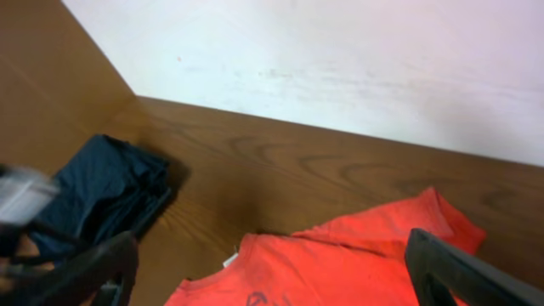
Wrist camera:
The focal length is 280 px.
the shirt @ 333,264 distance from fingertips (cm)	40.3
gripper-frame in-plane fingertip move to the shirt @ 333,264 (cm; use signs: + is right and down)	10.4, 28.6
